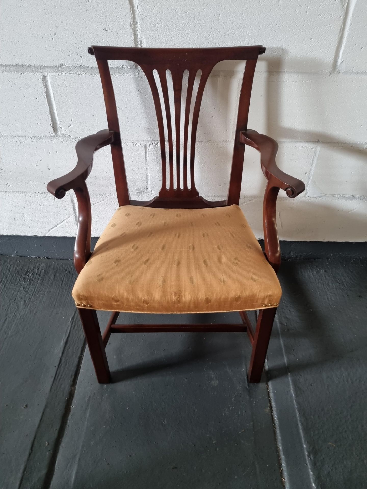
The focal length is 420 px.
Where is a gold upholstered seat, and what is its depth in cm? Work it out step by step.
Location: (177, 263)
Opposite edges: (85, 265), (267, 263)
Span in the image = sqrt((267 - 85)^2 + (265 - 263)^2) = 182 px
Physical span: about 49.0 cm
Distance = focal length * physical span / span in the image = 420 * 49.0 / 182 = 113.1 cm
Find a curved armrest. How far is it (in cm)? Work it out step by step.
Location: (81, 191)
Opposite edges: (76, 270), (87, 136)
Span in the image = sqrt((87 - 76)^2 + (270 - 136)^2) = 134 px
Physical span: about 37.2 cm
Distance = focal length * physical span / span in the image = 420 * 37.2 / 134 = 116.6 cm
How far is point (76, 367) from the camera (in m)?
1.43
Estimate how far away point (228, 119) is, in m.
1.48
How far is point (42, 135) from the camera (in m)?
1.56
